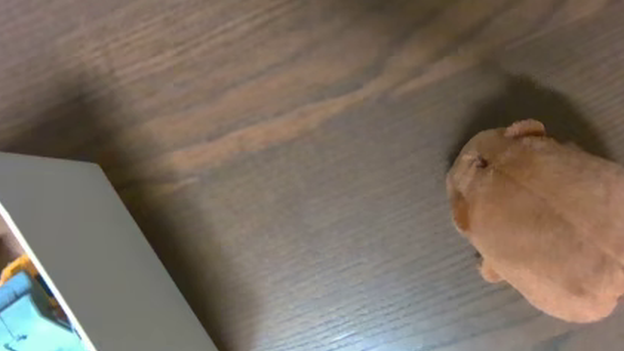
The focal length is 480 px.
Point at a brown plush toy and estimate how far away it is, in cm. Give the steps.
Pixel: (552, 211)
Edge pixels: (510, 284), (583, 151)
Span in the image = sqrt((583 - 510)**2 + (284 - 151)**2) = 152 px
Actual span ~ 7.6 cm
Distance = focal length * actual span / span in the image = 480 * 7.6 / 152 = 24.0 cm
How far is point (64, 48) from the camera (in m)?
0.327
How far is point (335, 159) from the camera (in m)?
0.313
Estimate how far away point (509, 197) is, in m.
0.233
